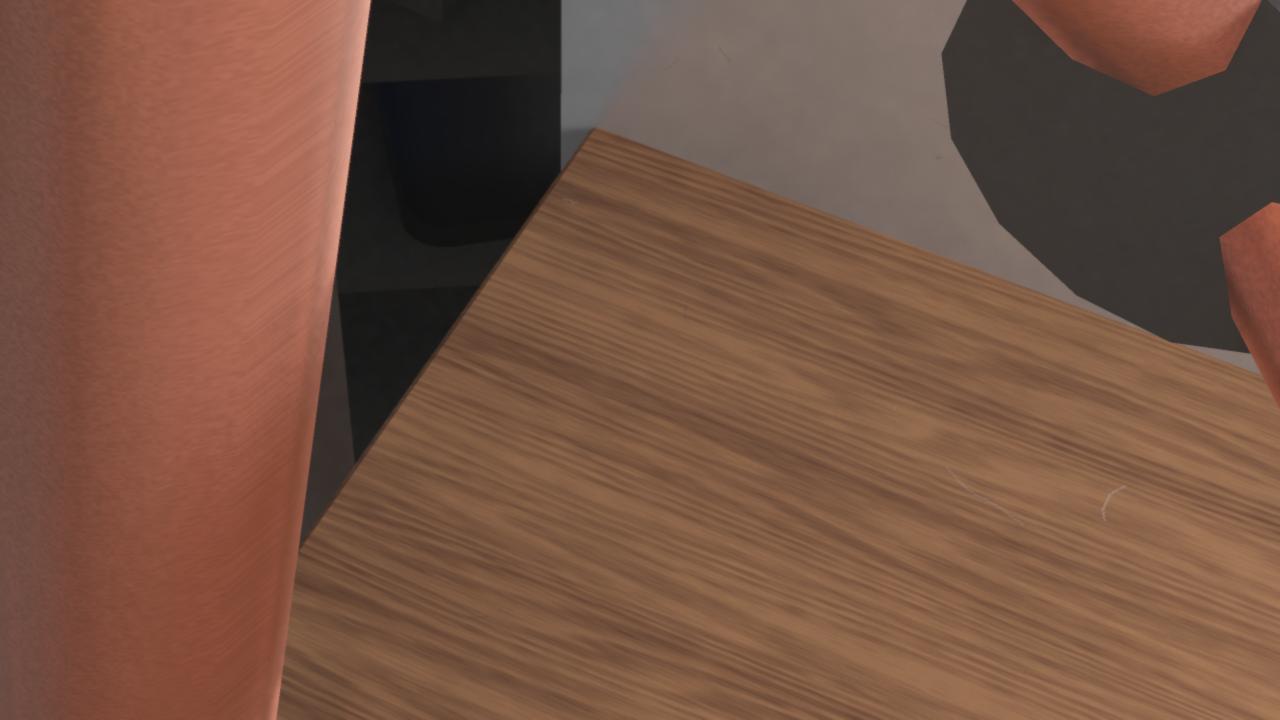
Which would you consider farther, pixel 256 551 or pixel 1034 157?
pixel 256 551

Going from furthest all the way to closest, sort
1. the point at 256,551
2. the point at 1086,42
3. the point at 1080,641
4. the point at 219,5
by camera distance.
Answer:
the point at 1080,641 → the point at 256,551 → the point at 1086,42 → the point at 219,5

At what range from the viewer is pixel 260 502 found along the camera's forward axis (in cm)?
36.9

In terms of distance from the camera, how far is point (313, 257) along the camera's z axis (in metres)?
0.326

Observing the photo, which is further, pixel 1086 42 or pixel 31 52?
pixel 1086 42

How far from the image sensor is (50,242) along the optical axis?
0.305 m

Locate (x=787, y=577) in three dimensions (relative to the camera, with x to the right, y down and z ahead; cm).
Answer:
(3.9, 5.7, 70.3)

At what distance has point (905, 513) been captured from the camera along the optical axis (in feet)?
2.354

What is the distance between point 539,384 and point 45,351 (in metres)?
0.420

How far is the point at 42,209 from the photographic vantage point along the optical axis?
30.0cm

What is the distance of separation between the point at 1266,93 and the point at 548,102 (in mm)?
1450

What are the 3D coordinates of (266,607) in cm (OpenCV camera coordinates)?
(-5.6, 3.7, 40.1)

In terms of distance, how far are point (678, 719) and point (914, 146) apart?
0.594 feet

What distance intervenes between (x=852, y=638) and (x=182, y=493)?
1.190 feet

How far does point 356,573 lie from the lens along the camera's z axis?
0.701 metres

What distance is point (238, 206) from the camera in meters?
0.302

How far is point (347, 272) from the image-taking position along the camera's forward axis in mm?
1665

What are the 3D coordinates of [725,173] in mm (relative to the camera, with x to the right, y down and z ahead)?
(25, -56, 794)

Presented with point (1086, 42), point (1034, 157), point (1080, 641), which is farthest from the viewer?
point (1080, 641)

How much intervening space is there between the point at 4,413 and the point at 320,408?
0.655 m

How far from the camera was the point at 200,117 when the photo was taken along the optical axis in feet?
0.936

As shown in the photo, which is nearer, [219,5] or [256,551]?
[219,5]
